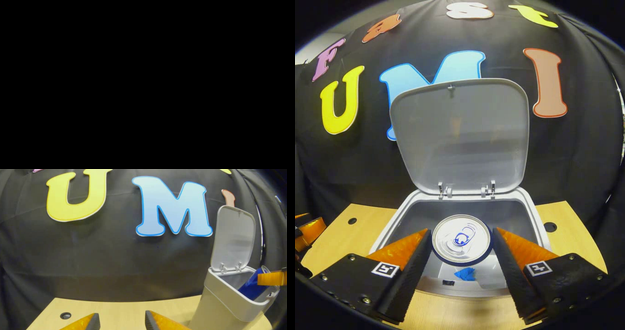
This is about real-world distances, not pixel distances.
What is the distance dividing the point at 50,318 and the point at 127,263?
1.558ft

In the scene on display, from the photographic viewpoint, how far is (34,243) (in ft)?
1.204

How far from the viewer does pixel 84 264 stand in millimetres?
433

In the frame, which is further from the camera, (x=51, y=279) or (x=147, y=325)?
(x=51, y=279)

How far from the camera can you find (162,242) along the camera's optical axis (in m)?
0.461

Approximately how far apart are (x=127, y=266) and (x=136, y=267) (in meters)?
0.036

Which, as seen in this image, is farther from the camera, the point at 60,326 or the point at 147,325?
the point at 60,326

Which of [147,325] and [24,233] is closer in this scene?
[147,325]

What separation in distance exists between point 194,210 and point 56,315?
808mm

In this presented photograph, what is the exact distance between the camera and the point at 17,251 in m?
0.343

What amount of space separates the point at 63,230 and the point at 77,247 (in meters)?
0.100

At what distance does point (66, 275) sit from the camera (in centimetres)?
42.9

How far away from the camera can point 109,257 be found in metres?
0.445

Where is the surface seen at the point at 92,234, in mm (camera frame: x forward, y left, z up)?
(418, 191, 70)

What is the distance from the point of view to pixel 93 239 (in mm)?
423

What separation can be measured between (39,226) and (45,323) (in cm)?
50.6

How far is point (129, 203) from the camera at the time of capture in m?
0.411

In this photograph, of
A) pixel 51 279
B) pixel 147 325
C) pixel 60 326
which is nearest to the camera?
pixel 147 325

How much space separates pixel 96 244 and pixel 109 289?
237mm

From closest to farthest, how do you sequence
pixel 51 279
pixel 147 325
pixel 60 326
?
pixel 147 325, pixel 60 326, pixel 51 279

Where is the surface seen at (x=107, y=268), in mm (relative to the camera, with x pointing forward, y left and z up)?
(452, 143, -84)

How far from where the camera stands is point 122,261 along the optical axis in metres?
0.456

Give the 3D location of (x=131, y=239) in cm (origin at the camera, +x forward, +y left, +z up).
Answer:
(44.4, 4.4, 4.3)
